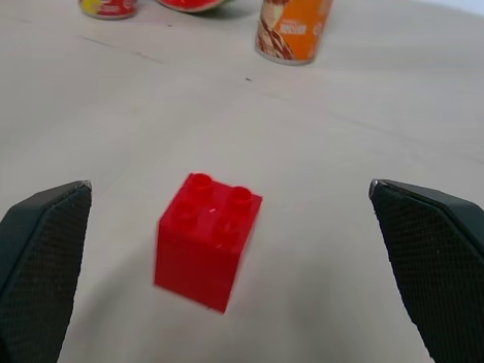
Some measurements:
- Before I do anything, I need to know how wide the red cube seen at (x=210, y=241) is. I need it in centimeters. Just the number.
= 3.0
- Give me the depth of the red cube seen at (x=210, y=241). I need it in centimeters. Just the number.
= 13.7
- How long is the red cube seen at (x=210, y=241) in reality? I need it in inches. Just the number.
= 1.8
